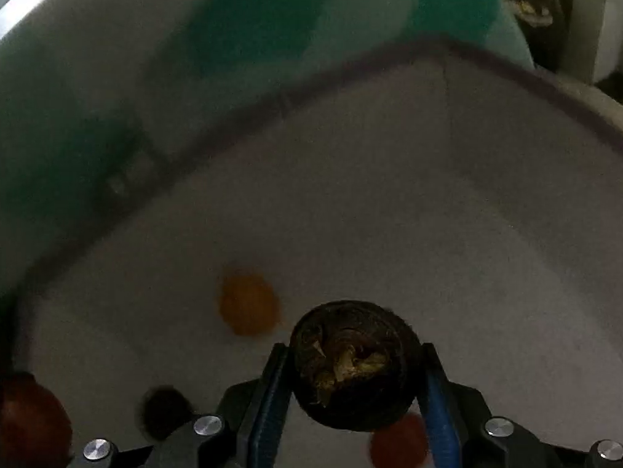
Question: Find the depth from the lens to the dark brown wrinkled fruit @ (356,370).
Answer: 100 mm

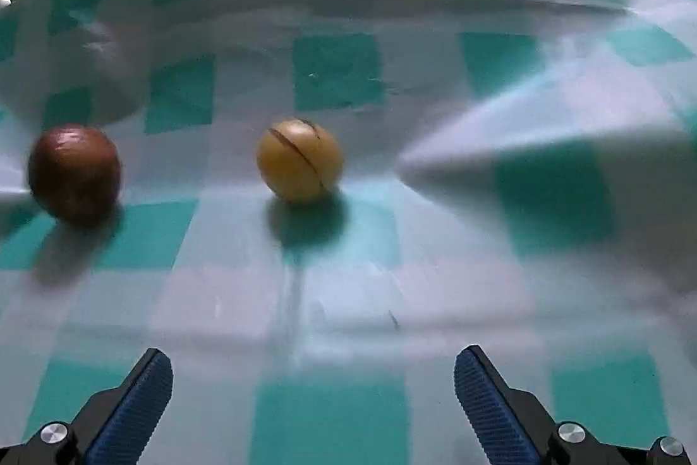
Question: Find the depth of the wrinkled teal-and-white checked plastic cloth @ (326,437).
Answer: 123 mm

